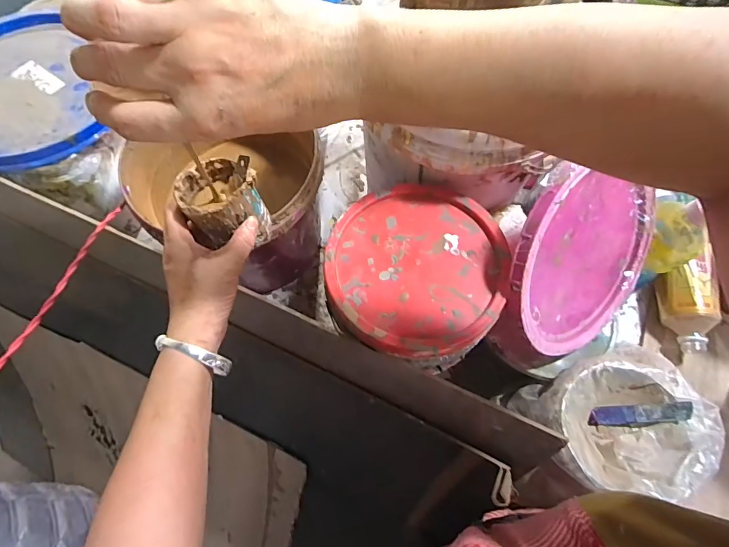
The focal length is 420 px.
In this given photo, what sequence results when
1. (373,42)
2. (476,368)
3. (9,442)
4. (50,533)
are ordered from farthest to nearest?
(9,442)
(476,368)
(50,533)
(373,42)

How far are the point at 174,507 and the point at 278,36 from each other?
11.78 inches

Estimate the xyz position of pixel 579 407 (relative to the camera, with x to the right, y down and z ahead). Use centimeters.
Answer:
(23.0, 14.3, 44.9)

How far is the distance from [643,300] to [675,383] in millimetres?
190

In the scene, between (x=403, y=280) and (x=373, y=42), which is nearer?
(x=373, y=42)

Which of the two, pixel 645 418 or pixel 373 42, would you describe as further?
pixel 645 418

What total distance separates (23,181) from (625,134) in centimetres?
62.8

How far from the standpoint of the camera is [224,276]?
13.73 inches

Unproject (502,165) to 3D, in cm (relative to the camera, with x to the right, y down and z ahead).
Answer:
(14.0, -10.9, 42.6)

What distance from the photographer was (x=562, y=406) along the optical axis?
43.3 cm

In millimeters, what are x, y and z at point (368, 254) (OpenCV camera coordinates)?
(4, -20, 442)

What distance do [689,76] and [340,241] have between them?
0.319m

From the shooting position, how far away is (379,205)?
0.470 meters

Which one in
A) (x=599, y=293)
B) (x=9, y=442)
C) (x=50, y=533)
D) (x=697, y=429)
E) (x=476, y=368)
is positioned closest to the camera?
(x=50, y=533)

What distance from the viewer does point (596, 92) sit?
18.5cm

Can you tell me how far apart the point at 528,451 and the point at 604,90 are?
369 millimetres

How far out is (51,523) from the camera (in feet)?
1.239

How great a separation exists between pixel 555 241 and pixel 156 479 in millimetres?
398

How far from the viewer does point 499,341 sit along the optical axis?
0.508 metres

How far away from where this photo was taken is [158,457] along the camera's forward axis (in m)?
0.295

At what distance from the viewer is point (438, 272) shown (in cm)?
43.2

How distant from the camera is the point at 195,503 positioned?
0.305m

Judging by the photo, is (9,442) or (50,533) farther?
(9,442)
